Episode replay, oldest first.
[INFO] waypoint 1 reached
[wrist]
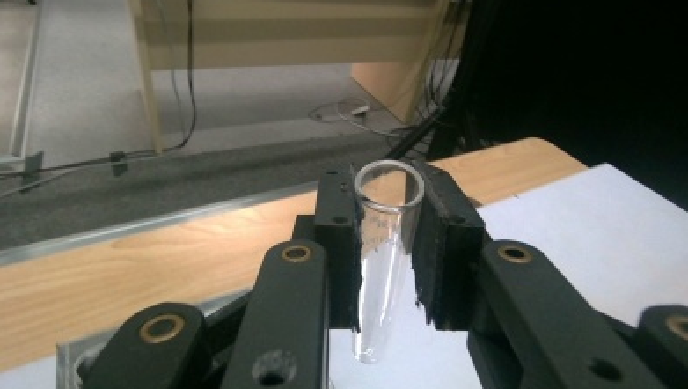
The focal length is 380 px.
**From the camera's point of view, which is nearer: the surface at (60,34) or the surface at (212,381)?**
The surface at (212,381)

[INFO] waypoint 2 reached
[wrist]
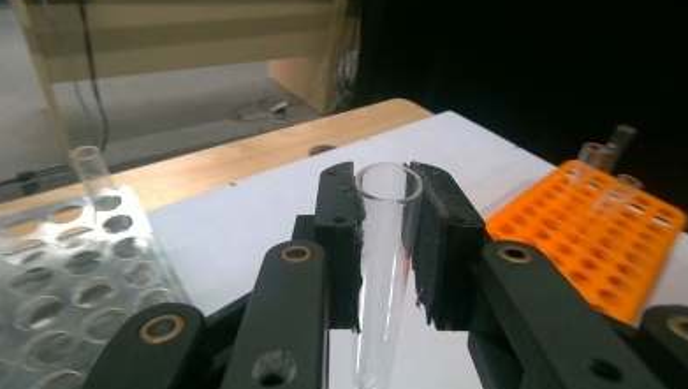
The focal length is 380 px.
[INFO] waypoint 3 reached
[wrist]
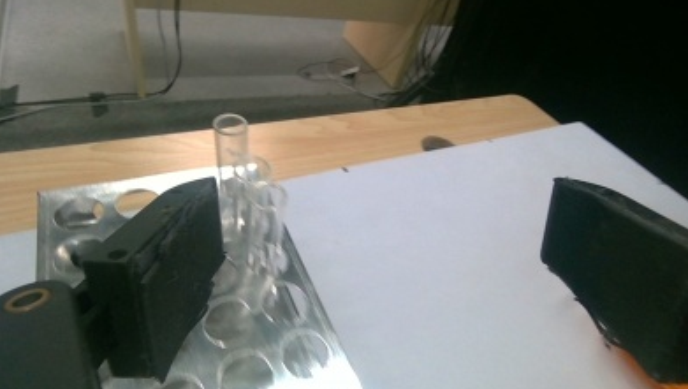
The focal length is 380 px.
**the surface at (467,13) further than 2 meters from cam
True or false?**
False

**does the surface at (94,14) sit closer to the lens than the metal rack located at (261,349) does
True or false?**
False

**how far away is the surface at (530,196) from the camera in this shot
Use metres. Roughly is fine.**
0.39 meters

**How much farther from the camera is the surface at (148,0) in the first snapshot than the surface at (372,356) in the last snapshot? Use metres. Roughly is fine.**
0.93 meters

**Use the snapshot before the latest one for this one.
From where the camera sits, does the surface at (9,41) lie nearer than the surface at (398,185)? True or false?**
False

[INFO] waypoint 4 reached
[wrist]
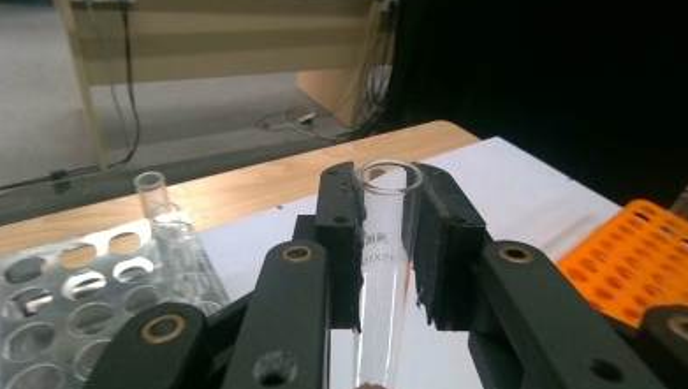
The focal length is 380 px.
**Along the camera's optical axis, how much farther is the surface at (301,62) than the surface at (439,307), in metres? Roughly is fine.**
1.61 meters

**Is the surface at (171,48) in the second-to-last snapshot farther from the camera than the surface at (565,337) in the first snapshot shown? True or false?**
True

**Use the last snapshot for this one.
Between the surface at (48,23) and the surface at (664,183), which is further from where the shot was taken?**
The surface at (48,23)

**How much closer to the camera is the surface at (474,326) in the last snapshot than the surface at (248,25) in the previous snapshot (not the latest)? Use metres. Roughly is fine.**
2.02 meters

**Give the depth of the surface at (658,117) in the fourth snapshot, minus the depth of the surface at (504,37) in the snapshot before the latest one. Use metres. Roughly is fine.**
-0.40 meters

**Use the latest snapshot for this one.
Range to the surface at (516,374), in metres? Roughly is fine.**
0.07 meters

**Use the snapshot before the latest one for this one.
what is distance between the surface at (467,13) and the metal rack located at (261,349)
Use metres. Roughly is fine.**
1.41 meters

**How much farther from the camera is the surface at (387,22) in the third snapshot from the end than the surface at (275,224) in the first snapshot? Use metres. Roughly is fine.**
1.02 meters

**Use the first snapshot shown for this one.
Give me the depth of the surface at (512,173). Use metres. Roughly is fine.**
0.50 meters

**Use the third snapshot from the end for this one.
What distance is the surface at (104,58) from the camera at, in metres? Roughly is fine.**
1.31 meters

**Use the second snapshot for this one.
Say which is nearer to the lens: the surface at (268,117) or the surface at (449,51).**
The surface at (449,51)

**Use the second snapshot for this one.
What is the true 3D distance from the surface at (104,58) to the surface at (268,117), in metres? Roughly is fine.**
0.78 meters

